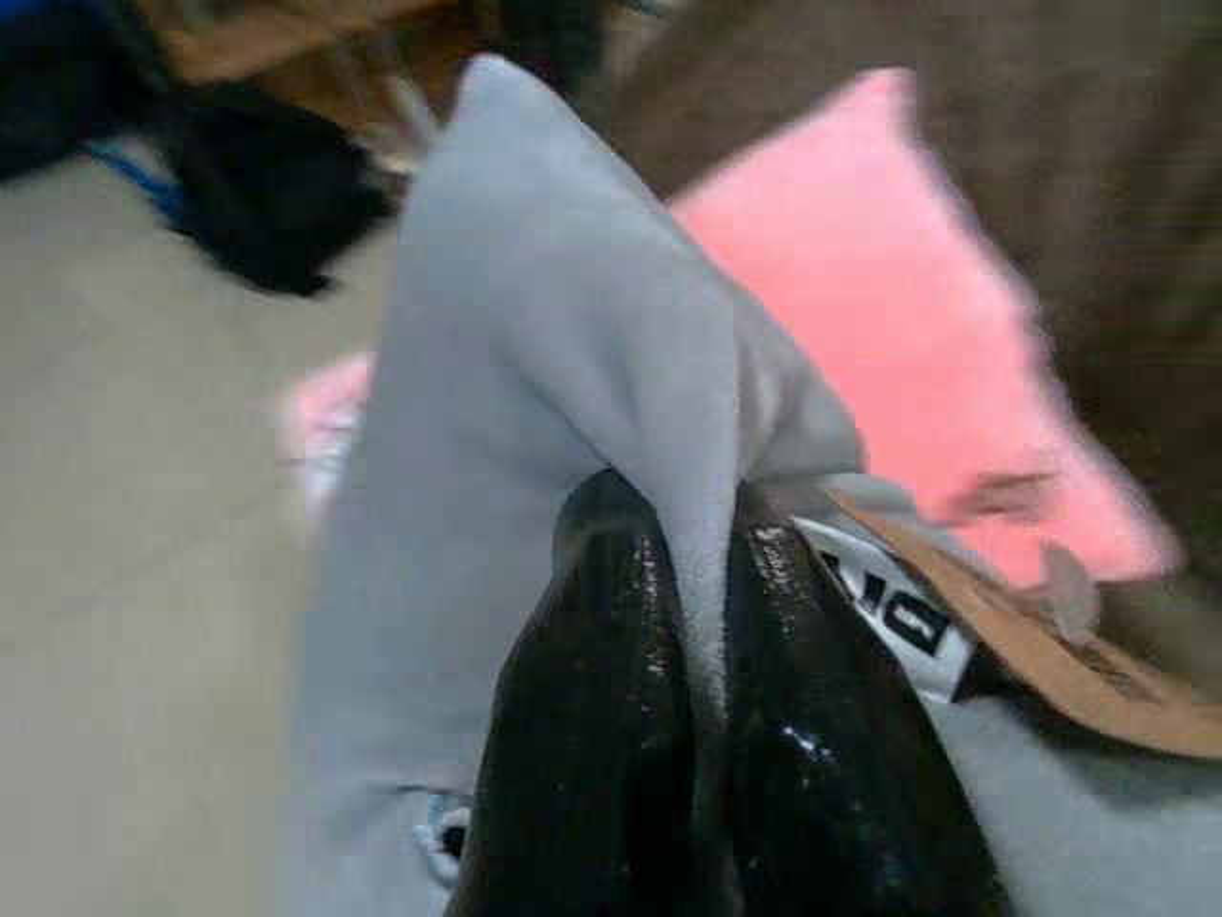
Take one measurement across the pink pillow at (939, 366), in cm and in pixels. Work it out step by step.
Actual size ≈ 23.7 cm
Endpoints: (783, 130), (1054, 541)
Apparent size = √((1054 - 783)² + (541 - 130)²) = 492 px
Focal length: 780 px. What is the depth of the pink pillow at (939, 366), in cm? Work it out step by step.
Depth = focal length × actual size / apparent size = 780 × 23.7 / 492 = 37.6 cm
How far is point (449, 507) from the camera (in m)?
0.123
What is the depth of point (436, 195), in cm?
13.1
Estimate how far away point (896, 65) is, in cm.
40.9
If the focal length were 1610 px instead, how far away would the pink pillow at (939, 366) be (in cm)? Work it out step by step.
Depth = focal length × actual size / apparent size = 1610 × 23.7 / 492 = 77.6 cm
